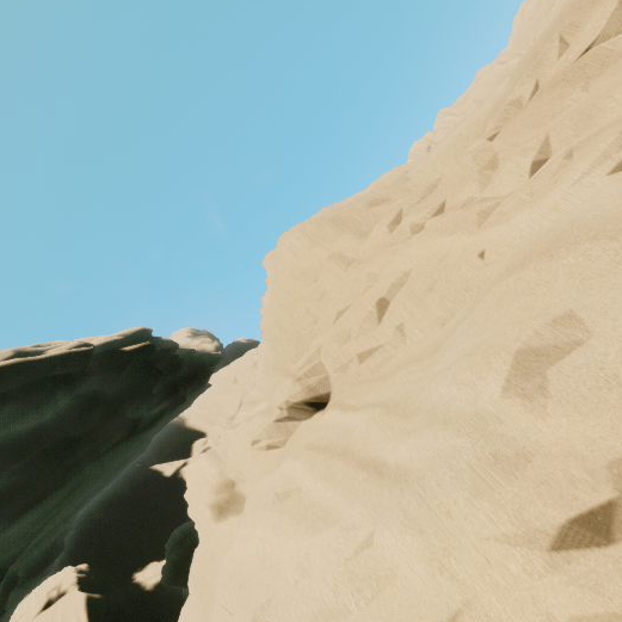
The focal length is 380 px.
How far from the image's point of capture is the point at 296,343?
617cm

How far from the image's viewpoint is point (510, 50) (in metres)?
46.6

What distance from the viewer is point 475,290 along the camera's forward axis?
353cm

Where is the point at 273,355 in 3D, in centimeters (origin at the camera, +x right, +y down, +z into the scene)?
(-68, 82, 691)

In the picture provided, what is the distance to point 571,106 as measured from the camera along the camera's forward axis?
12.3 feet

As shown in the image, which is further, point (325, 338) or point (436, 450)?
point (325, 338)

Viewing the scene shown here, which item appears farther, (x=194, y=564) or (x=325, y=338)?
(x=194, y=564)

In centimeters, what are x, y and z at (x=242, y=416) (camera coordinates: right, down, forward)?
(-115, 178, 632)

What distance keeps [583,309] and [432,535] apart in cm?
153

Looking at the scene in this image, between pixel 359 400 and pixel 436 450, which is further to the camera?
pixel 359 400

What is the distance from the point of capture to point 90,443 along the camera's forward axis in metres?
14.3

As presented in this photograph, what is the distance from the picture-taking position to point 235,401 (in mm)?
65900

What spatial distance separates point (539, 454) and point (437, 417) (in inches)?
23.2

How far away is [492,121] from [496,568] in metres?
4.73

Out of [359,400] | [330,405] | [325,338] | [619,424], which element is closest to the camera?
[619,424]

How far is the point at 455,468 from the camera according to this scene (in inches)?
83.6

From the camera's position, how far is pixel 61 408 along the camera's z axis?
13358 millimetres

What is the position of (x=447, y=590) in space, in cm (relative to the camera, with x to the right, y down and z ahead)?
(76, 156, 207)

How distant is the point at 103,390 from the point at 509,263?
15.3m

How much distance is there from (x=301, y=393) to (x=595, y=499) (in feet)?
10.5

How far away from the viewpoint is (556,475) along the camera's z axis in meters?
1.85

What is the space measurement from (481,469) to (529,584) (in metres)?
0.54

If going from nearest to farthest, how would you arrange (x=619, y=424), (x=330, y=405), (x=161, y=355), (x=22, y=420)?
(x=619, y=424)
(x=330, y=405)
(x=22, y=420)
(x=161, y=355)
